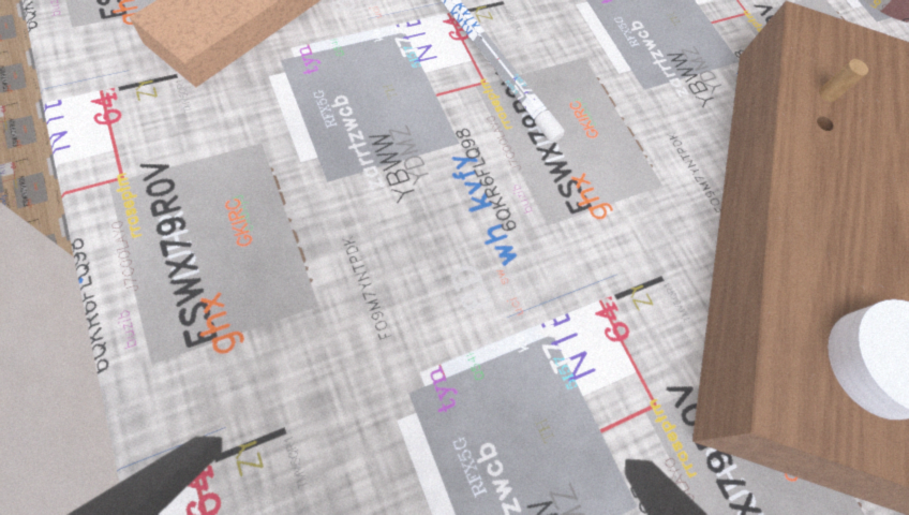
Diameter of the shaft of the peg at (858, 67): 8 millimeters
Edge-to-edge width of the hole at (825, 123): 8 millimeters
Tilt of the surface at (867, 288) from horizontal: 0°
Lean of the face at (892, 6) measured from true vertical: 3°
